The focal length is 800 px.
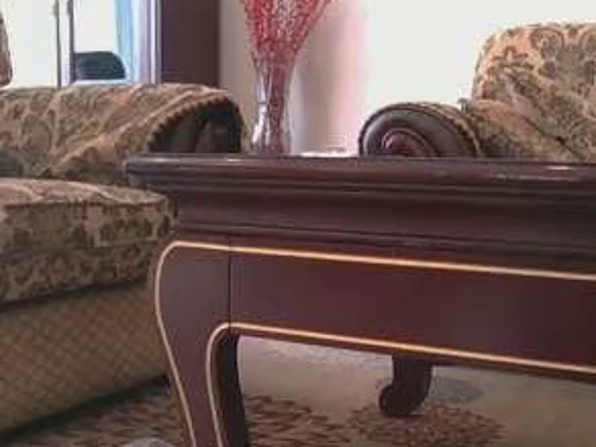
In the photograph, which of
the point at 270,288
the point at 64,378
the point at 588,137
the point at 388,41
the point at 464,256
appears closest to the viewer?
the point at 464,256

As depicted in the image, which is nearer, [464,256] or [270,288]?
[464,256]

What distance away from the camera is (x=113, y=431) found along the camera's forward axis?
1.45m

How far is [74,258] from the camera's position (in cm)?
134.7

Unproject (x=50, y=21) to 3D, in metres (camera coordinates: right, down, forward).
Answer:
(-0.960, -0.775, 3.224)

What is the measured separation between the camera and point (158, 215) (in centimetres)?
152.0

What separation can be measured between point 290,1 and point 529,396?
186.9cm

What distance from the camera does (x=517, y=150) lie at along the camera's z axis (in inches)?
77.61

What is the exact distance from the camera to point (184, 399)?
3.219 feet

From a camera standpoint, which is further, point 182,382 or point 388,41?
point 388,41

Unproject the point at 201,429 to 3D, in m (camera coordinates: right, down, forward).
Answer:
(-0.120, 0.256, 0.973)

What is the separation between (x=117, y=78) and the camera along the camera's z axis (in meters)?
3.19

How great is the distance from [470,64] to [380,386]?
1472 mm

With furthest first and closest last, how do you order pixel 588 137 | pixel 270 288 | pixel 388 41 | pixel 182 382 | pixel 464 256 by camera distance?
pixel 388 41, pixel 588 137, pixel 182 382, pixel 270 288, pixel 464 256

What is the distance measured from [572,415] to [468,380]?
30.9cm

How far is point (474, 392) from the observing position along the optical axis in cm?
176.2

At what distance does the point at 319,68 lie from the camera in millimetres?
3135

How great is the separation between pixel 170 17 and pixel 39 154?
1.38 meters

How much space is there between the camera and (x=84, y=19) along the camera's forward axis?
126.30 inches

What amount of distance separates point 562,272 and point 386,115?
52.68 inches

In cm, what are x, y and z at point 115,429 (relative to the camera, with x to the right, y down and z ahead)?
(-34.0, 38.4, 146.1)

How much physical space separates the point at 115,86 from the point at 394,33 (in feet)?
4.65

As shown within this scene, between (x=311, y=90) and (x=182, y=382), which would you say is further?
(x=311, y=90)
